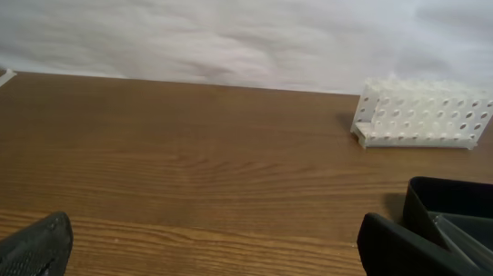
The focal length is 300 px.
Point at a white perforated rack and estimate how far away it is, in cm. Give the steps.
Location: (414, 113)
Opposite edges: (424, 145), (425, 81)
Apparent size = √((425 − 424)² + (145 − 81)²) = 64 px
Real size ≈ 9.7 cm
Depth = focal length × real size / apparent size = 300 × 9.7 / 64 = 45.5 cm
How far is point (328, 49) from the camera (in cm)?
58.2
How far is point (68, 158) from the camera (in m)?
0.40
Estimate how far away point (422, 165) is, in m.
0.41
